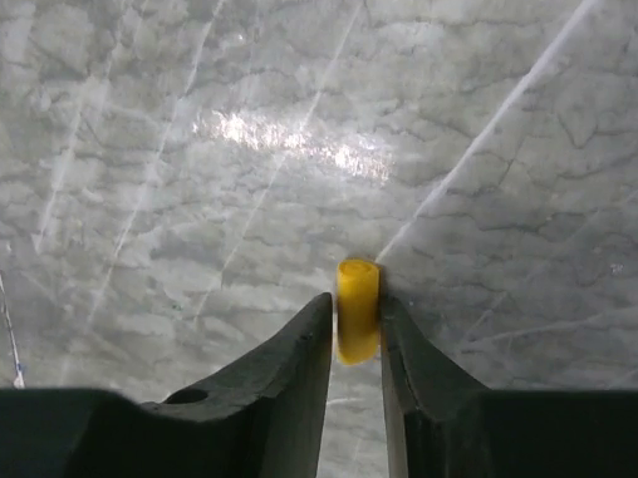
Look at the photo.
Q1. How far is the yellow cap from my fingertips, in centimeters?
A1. 1.4

